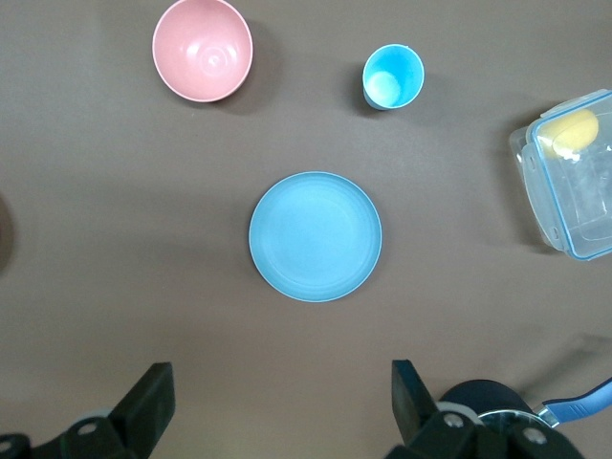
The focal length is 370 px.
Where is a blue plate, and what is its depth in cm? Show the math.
Pixel: (316, 233)
Endpoints: (250, 237), (381, 237)
Apparent span = 381 − 250 = 131 px
True span ≈ 19.9 cm
Depth = focal length × true span ÷ apparent span = 370 × 19.9 ÷ 131 = 56.2 cm
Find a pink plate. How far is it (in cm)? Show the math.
Pixel: (203, 42)
Endpoints: (153, 51), (251, 51)
Apparent span = 251 − 153 = 98 px
True span ≈ 12.9 cm
Depth = focal length × true span ÷ apparent span = 370 × 12.9 ÷ 98 = 48.7 cm
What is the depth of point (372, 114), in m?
0.54
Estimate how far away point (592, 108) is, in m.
0.47
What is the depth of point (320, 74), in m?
0.53
